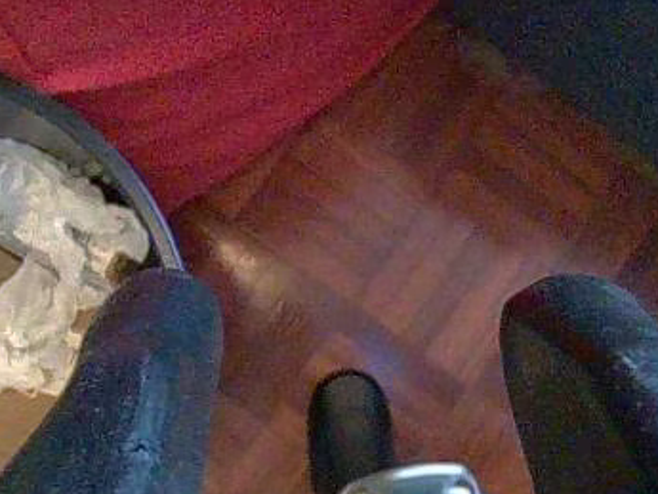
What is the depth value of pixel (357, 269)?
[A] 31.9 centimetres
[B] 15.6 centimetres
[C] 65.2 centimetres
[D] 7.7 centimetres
C
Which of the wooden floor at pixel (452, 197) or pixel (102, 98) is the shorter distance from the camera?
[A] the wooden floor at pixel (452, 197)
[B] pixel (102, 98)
B
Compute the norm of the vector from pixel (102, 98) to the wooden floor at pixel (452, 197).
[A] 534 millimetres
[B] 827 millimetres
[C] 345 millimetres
C
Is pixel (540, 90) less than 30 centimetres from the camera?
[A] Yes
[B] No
B
